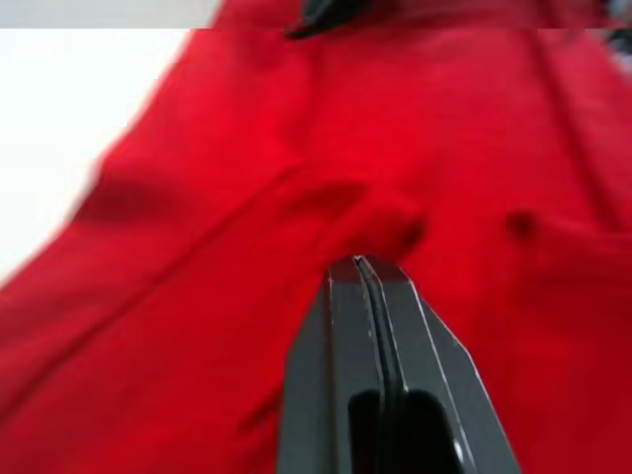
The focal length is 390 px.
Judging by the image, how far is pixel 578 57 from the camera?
19.7cm

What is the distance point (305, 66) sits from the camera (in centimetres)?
18.6

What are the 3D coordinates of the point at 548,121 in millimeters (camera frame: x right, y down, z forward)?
(102, -50, 169)

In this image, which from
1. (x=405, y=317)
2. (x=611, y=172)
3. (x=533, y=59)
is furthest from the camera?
(x=533, y=59)

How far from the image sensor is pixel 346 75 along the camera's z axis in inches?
7.28

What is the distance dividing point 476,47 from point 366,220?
0.479 ft

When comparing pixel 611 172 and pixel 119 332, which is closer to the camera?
pixel 119 332

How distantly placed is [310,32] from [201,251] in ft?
0.476

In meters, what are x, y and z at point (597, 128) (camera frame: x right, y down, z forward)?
(0.120, -0.045, 0.163)

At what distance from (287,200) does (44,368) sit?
8.0cm

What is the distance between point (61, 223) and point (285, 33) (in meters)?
0.147

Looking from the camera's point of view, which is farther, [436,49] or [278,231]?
[436,49]

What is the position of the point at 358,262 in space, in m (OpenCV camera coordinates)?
(0.009, 0.006, 0.085)

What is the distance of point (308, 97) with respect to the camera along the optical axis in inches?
6.78

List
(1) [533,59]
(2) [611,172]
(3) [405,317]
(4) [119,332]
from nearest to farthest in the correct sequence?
(3) [405,317], (4) [119,332], (2) [611,172], (1) [533,59]

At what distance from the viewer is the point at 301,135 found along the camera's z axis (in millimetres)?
153

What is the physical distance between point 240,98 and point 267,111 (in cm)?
1.4

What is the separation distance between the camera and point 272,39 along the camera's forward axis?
19.7cm

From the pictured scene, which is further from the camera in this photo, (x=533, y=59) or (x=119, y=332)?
(x=533, y=59)

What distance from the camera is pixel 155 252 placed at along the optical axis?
115 mm

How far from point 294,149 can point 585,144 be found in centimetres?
11.8

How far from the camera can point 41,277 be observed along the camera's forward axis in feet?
0.361

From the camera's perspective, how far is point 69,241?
0.390 feet
